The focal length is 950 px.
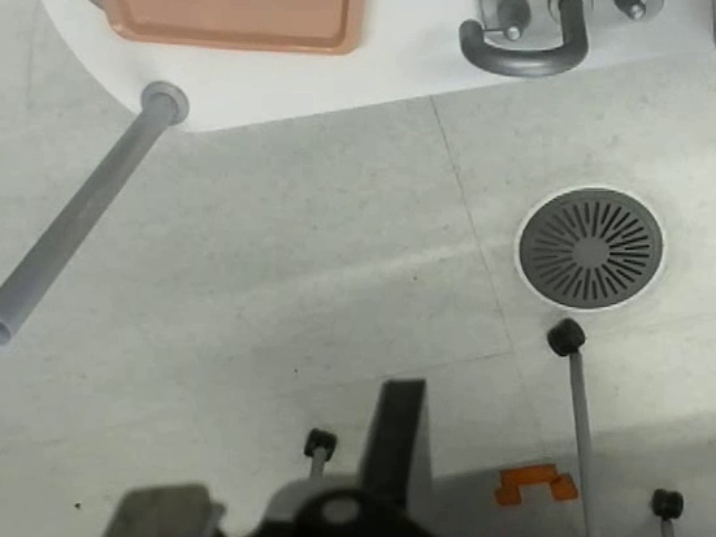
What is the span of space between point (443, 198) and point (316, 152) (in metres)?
0.21

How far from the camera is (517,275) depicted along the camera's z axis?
1572 millimetres

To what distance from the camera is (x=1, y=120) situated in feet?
5.07

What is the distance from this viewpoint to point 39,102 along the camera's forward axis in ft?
4.99

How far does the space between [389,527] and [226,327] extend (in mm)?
1640

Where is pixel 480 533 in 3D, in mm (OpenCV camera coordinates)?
(252, 551, 1943)

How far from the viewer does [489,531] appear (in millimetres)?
1934

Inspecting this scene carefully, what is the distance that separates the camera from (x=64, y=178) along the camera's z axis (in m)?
1.59

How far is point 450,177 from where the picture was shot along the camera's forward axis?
4.890ft

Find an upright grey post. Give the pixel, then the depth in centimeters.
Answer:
(78,213), 78.3 centimeters

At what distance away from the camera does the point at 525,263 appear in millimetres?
1539

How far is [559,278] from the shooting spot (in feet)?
5.07

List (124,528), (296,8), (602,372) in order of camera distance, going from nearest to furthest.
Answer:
(124,528)
(296,8)
(602,372)

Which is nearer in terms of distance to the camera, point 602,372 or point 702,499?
point 602,372

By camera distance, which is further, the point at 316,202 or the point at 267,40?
the point at 316,202

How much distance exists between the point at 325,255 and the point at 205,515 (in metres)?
1.50

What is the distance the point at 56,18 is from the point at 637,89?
799 mm

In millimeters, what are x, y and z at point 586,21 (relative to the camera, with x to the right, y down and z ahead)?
(204, -221, 839)
